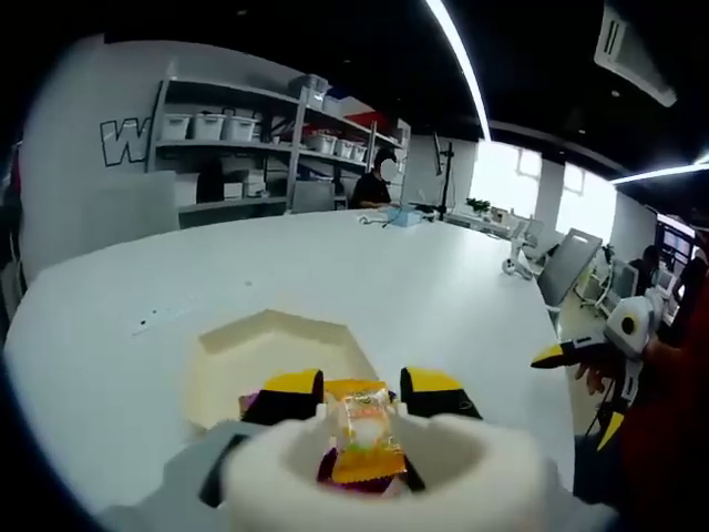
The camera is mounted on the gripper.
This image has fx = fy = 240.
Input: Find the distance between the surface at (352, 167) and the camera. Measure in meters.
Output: 3.61 m
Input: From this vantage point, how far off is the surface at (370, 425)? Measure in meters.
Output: 0.10 m
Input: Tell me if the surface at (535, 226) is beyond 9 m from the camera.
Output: No
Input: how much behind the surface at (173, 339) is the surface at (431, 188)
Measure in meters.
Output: 4.73 m
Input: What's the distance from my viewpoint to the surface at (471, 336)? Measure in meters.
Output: 0.35 m
